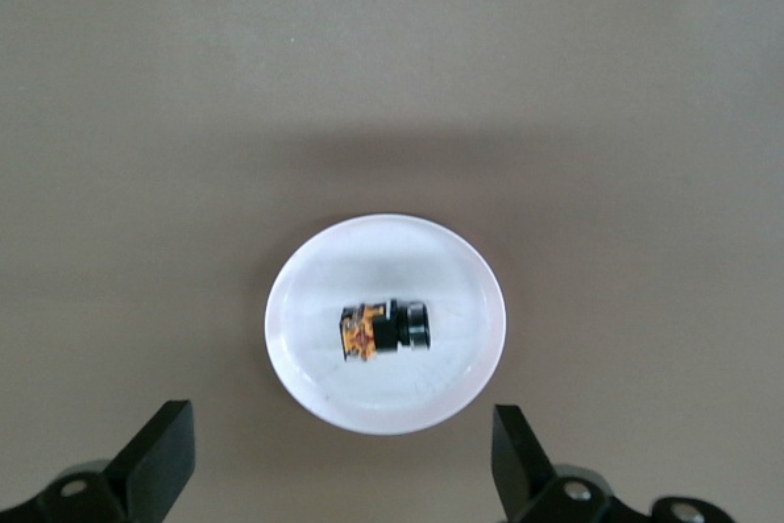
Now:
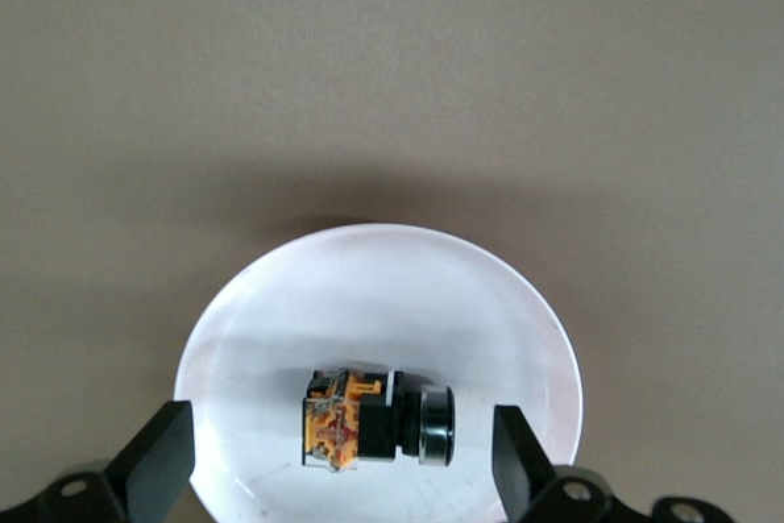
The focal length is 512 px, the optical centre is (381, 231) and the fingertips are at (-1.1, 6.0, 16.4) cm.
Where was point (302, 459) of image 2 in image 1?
[344, 358]
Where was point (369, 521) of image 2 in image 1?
[391, 393]
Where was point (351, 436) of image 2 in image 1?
[370, 340]
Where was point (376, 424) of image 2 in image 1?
[383, 331]
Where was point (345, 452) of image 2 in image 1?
[368, 349]
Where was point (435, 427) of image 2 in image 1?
[417, 327]
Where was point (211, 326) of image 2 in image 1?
[279, 290]
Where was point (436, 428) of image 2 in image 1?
[418, 328]
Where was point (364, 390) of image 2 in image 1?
[374, 314]
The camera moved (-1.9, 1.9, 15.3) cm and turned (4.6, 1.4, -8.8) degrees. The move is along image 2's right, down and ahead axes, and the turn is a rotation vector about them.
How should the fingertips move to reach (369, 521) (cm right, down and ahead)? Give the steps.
In image 1: (391, 393)
Lens distortion: small
With the camera's turn undone = (391, 393) rotated by (-4.6, -1.4, 8.8) degrees = (350, 438)
Shift in y = 438 - 521 = -83 px
Pixels from centre = 438 - 231 = 207 px
Depth = (focal length · move down - pixels from centre · move ahead) / shift = (512 · 1.9 - 207 · 15.3) / (-83) = (972.8 - 3167.1) / (-83) = -2194.3 / (-83) = 26.4 cm
Right of the camera ≈ -0.6 cm
Down from the camera ≈ 15.1 cm
Offset = (right, down, depth) - fingertips = (-0.6, 15.1, 26.4) - (-1.1, 6.0, 16.4) = (0.5, 9.1, 10.0) cm
Would closing now pinch that exact spot? no
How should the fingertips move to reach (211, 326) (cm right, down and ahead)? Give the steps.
In image 1: (279, 290)
Lens distortion: small
With the camera's turn undone = (279, 290) rotated by (-4.6, -1.4, 8.8) degrees = (254, 315)
Shift in x = 254 - 211 = 43 px
Pixels from centre = 254 - 381 = -127 px
Depth = (focal length · move right - pixels from centre · move ahead) / shift = (512 · (-1.9) - (-127) · 15.3) / 43 = (-972.8 - (-1943.1)) / 43 = 970.3 / 43 = 22.6 cm
Right of the camera = (x - centre x) · depth / focal length = (211 - 381) · 22.6 / 512 = -7.5 cm
Down from the camera = (y - centre y) · depth / focal length = (326 - 231) · 22.6 / 512 = 4.2 cm
Offset = (right, down, depth) - fingertips = (-7.5, 4.2, 22.6) - (-1.1, 6.0, 16.4) = (-6.4, -1.8, 6.2) cm
Would closing now pinch that exact spot? no
